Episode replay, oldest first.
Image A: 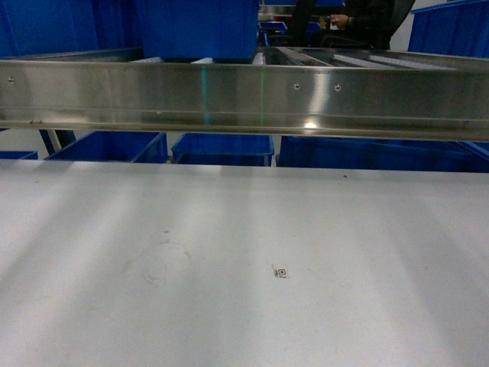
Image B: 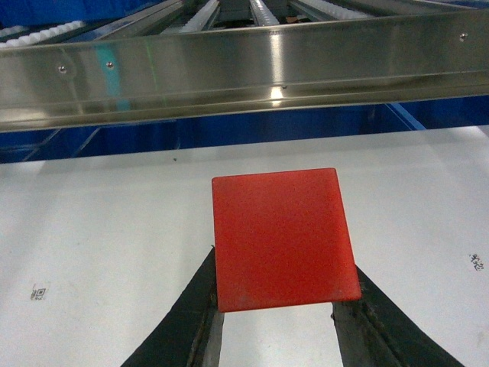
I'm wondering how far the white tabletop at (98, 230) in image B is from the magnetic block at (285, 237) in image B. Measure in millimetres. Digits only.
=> 368
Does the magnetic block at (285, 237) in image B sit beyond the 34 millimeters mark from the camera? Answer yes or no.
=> yes
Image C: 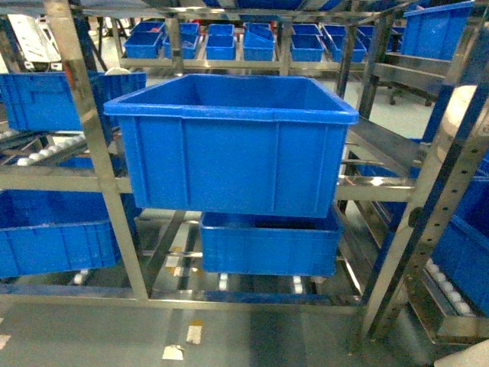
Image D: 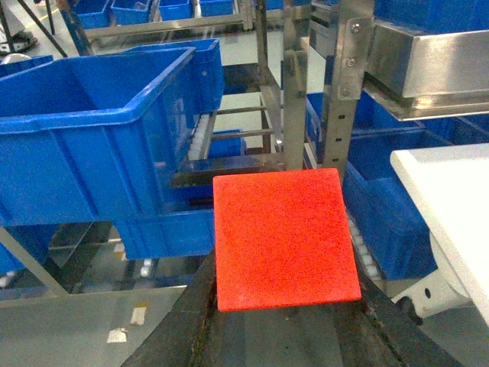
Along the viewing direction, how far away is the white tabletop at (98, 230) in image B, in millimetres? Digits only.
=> 382
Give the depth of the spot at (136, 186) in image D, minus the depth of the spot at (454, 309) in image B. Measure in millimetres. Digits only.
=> 132
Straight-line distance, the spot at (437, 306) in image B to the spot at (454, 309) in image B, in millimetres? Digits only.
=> 14
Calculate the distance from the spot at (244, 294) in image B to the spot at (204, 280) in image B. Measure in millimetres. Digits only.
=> 11
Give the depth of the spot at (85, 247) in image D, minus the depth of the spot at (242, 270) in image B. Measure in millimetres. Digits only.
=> 912
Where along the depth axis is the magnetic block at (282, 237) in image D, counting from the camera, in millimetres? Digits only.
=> 73
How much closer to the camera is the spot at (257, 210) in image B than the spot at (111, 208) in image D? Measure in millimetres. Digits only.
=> 366
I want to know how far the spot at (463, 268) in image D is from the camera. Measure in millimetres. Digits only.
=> 341
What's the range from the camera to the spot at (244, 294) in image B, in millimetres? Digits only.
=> 72
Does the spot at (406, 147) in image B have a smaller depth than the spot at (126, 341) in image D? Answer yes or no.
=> yes
